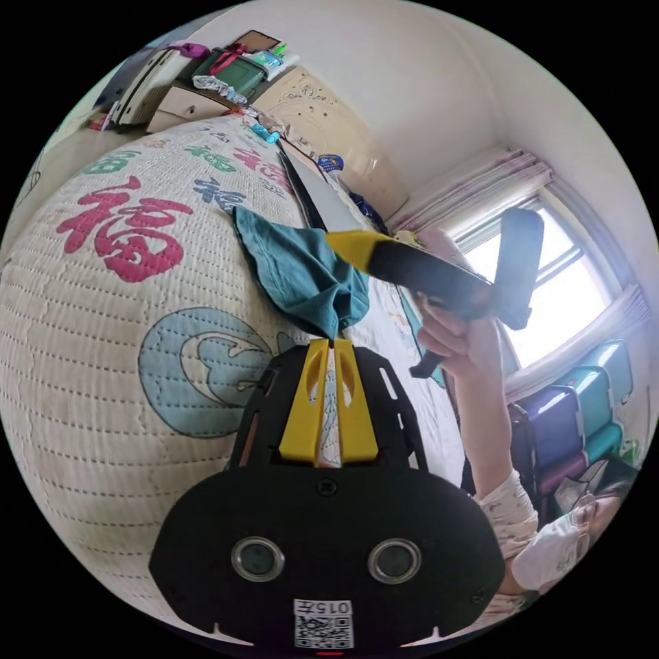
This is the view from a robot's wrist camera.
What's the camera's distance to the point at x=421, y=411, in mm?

576

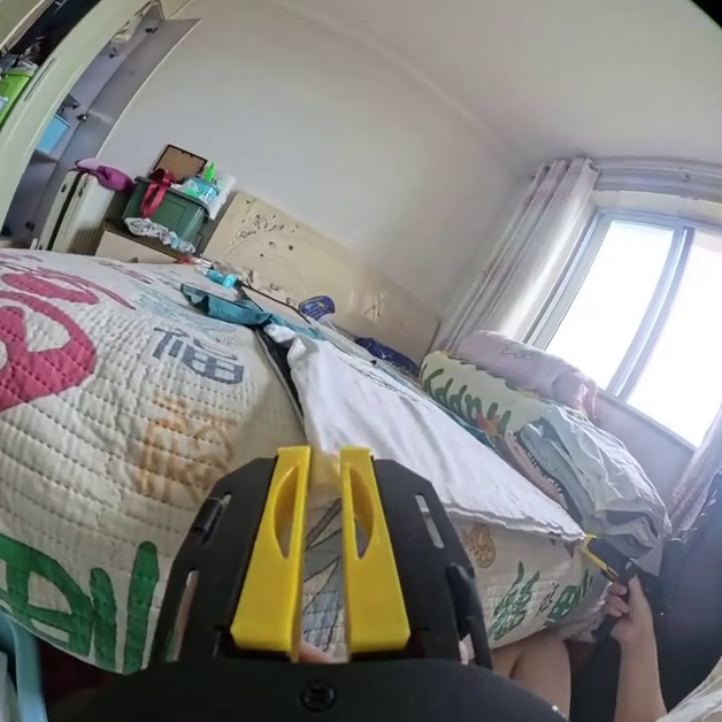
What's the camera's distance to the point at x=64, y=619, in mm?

155

